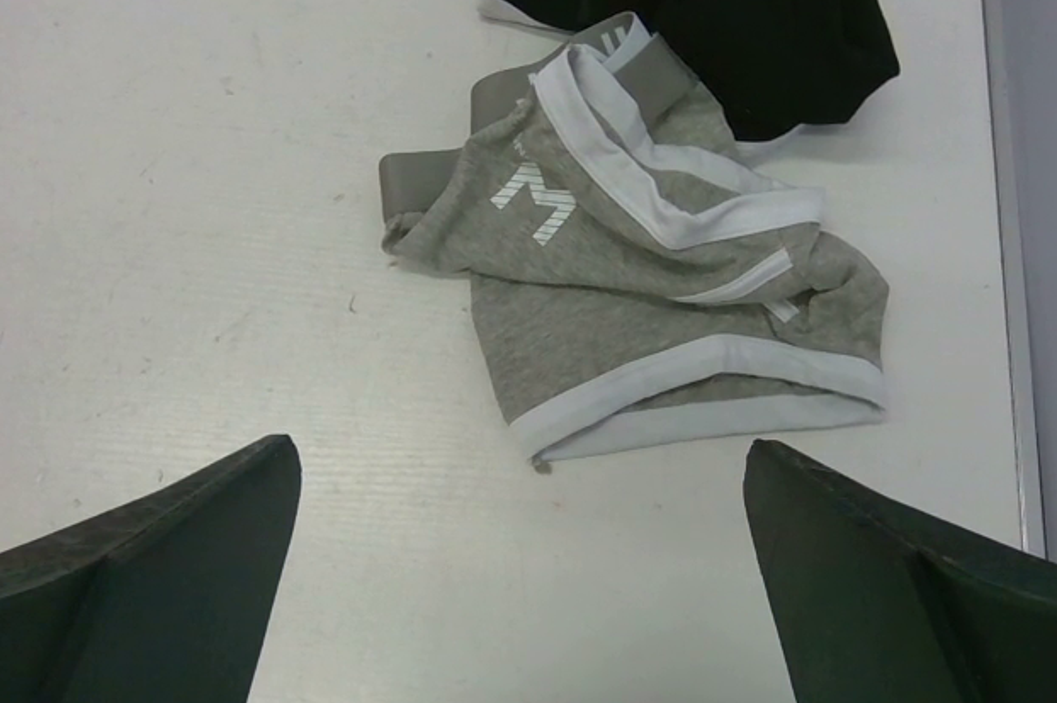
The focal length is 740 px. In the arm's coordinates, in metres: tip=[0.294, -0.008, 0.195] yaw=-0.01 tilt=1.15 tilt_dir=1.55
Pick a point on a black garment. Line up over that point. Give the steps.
Black garment: at (772, 21)
Where the gripper would land: (513, 519)
Error right in the image ≈ 0.116 m
Error up in the image ≈ 0.217 m
Image right, in the arm's axes = (cos(yaw), sin(yaw)) = (cos(-0.01), sin(-0.01)) = (1.000, -0.010)
Image up, in the arm's axes = (-sin(yaw), cos(yaw)) = (0.010, 1.000)
Move = error right × image right + error up × image up = 0.116 × (1.000, -0.010) + 0.217 × (0.010, 1.000) = (0.118, 0.216) m
Goal = tip + move = (0.294, -0.008) + (0.118, 0.216) = (0.412, 0.208) m
Distance to move = √(0.118² + 0.216²) = 0.246 m
Lined up before the move (within 0.02 m)? 0.246 ≥ 0.02, so no
